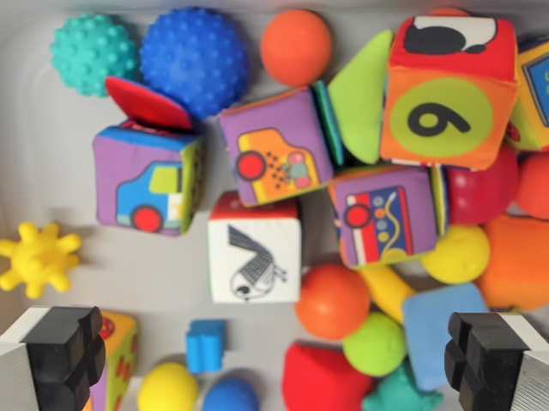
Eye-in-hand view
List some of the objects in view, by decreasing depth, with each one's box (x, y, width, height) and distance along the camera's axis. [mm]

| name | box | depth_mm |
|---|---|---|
| yellow ball | [137, 362, 62, 49] | 439 |
| small blue toy | [186, 320, 40, 53] | 436 |
| green ball | [343, 313, 64, 64] | 412 |
| yellow star-shaped toy | [0, 223, 81, 76] | 398 |
| light blue block | [402, 283, 85, 107] | 394 |
| orange ball | [294, 265, 76, 75] | 392 |
| yellow ball | [421, 225, 69, 59] | 385 |
| white bird cube | [208, 192, 93, 111] | 364 |
| red ball | [446, 146, 73, 78] | 359 |
| orange ball | [261, 9, 71, 77] | 344 |
| teal spiky ball | [51, 14, 87, 83] | 341 |
| small blue toy | [141, 7, 108, 112] | 322 |
| orange number cube | [381, 16, 137, 154] | 275 |

